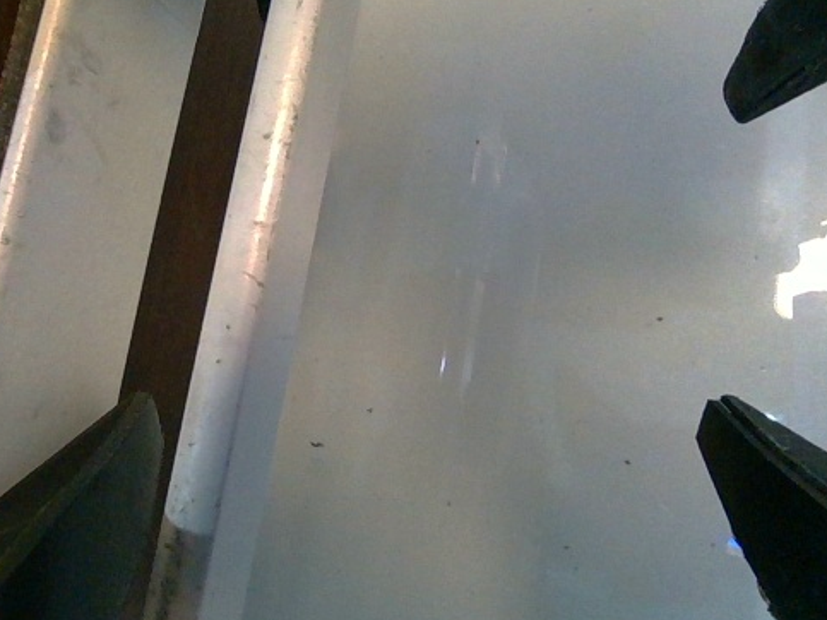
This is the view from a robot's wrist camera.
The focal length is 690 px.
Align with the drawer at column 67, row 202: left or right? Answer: Left
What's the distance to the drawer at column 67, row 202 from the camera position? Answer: About 88 mm
